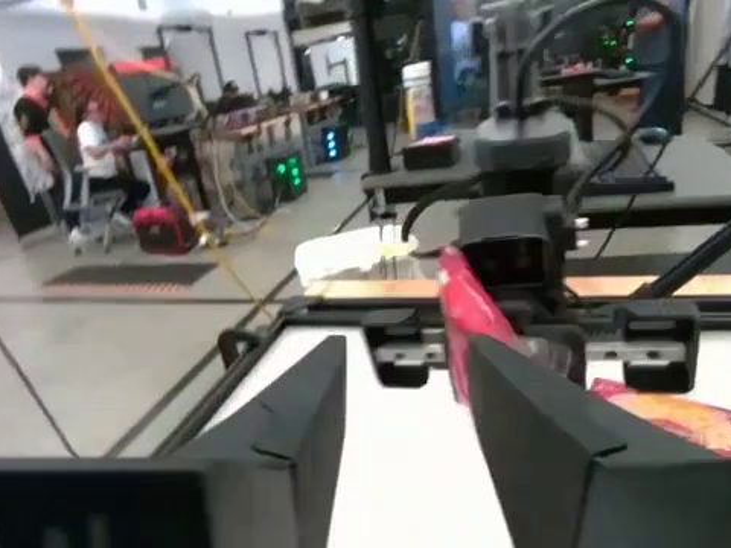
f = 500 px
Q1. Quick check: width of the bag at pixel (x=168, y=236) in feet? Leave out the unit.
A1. 1.7

